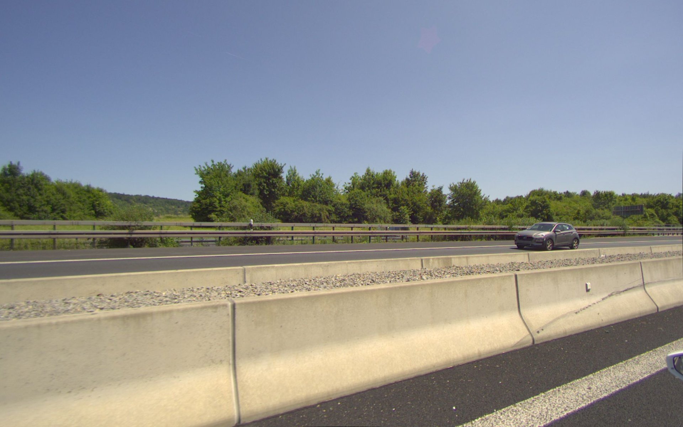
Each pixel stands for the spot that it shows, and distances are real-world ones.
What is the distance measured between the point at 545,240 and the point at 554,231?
72cm

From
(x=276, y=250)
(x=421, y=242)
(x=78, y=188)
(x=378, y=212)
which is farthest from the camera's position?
(x=78, y=188)

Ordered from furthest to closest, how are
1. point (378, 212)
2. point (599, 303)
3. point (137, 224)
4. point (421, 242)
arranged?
point (378, 212) → point (421, 242) → point (137, 224) → point (599, 303)

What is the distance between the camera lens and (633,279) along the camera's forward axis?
6095 millimetres

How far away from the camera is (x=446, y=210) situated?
57.9 meters

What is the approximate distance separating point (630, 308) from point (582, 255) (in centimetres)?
466

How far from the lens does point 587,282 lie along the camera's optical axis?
5300 millimetres

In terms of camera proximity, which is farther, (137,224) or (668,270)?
(137,224)

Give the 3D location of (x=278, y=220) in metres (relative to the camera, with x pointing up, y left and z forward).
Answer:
(-0.25, 3.66, 19.57)

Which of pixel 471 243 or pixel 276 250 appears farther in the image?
pixel 471 243

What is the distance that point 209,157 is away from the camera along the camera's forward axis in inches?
1659

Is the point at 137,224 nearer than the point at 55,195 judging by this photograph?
Yes

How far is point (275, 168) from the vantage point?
52036 mm

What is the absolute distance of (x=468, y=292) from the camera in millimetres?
4020

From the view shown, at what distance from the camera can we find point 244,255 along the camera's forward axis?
12823 mm

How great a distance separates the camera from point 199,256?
1229 centimetres

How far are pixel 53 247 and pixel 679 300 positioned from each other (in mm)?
20121

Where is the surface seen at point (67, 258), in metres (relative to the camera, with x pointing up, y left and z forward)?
(-1.28, 8.78, 11.09)

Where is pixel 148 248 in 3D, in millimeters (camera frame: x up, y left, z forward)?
(-1256, 7967, 14243)

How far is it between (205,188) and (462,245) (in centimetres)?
3119

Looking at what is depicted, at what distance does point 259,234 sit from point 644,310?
16.9 metres

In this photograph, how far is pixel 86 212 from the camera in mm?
64204

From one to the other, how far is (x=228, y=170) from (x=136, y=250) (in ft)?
98.3
